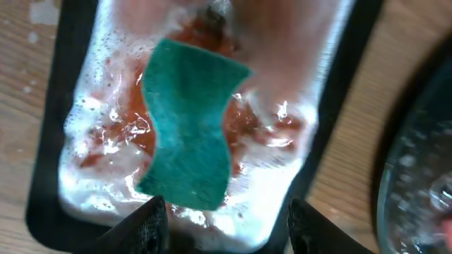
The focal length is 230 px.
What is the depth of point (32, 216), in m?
0.15
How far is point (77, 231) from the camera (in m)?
0.17
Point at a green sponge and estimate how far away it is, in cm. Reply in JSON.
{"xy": [192, 80], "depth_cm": 15.2}
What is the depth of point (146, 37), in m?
0.17
